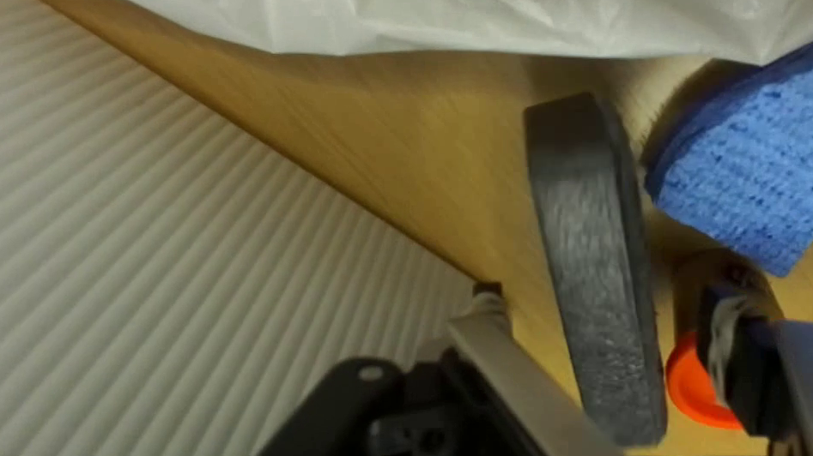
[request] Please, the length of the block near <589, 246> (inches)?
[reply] 4
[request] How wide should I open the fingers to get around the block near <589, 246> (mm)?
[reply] 28
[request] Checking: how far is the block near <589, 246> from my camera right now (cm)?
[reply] 17
